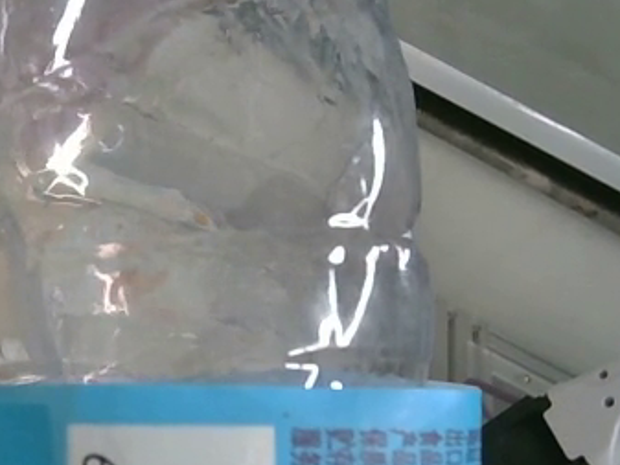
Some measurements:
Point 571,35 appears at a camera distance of 0.70 metres.
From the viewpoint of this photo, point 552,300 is 0.84 metres away.
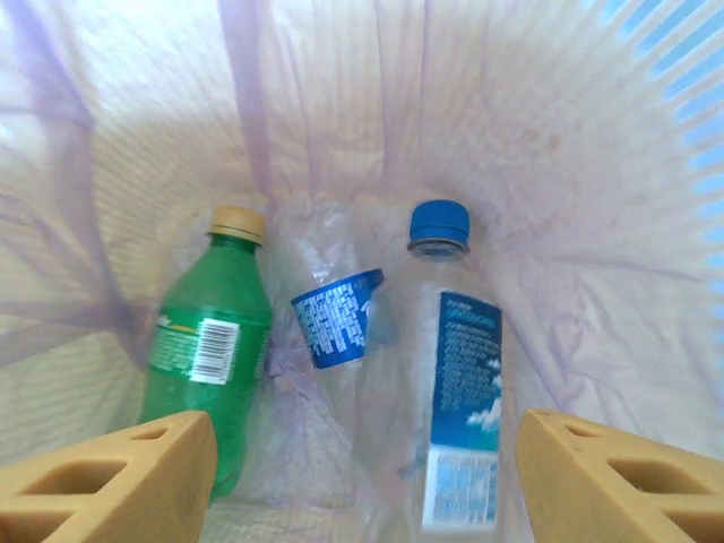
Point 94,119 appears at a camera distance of 0.17 metres.
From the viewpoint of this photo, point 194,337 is 0.22 metres away.
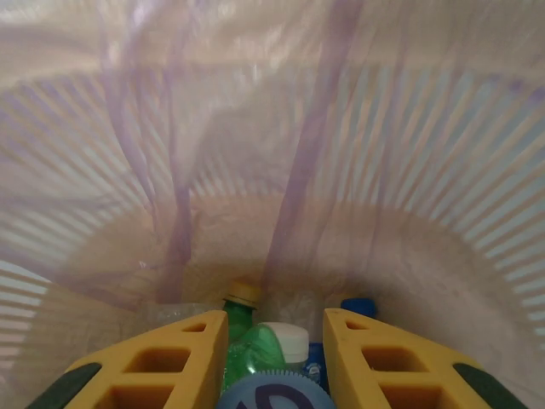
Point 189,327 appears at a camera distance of 0.08 metres.
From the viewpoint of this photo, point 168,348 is 0.07 metres away.
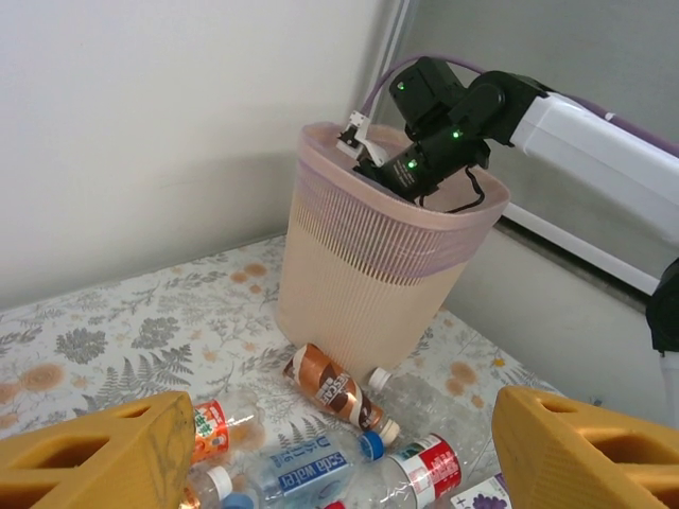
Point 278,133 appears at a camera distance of 0.80 metres.
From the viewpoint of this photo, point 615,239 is 0.69 metres away.
